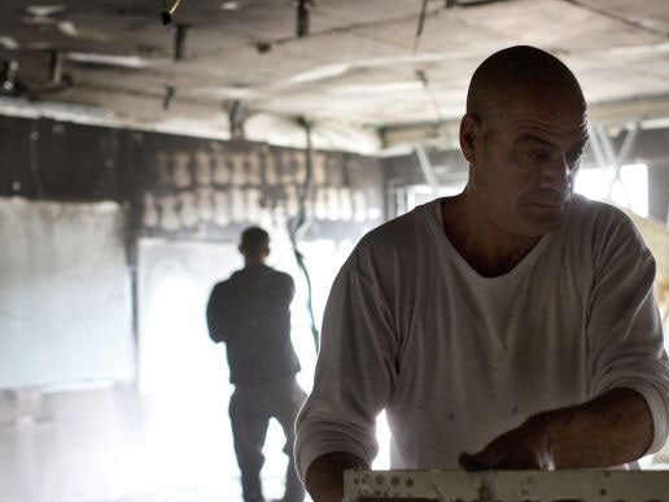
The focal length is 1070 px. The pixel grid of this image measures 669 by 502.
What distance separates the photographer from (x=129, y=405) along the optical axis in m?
8.78

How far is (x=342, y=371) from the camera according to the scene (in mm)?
1738

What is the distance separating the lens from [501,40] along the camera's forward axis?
23.6 ft

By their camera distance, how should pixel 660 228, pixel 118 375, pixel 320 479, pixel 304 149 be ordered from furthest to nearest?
1. pixel 304 149
2. pixel 118 375
3. pixel 660 228
4. pixel 320 479

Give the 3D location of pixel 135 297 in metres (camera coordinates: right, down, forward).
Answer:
(-1.61, 0.38, 8.85)

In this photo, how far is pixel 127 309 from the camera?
879 centimetres

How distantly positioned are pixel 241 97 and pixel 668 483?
849cm

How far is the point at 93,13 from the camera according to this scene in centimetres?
644

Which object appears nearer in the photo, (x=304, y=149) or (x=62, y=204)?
(x=62, y=204)

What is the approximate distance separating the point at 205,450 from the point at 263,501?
9.93 feet

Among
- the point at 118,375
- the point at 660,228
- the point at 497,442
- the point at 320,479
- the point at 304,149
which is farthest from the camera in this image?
the point at 304,149

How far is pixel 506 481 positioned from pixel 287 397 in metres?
5.36

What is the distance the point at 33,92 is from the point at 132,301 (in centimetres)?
179

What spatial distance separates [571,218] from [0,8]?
17.3 ft

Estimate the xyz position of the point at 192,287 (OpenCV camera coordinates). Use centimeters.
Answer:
(-121, 31, 932)

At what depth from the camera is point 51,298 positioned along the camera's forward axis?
8226 mm

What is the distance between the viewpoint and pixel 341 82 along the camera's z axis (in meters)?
8.72

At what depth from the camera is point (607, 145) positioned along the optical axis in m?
9.73

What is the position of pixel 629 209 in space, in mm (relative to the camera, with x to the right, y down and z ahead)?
(2236, -318, 8013)

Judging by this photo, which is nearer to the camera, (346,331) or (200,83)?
(346,331)

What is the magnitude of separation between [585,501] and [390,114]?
9.38m

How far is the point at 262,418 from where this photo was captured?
657 cm

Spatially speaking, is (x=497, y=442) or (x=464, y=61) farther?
(x=464, y=61)
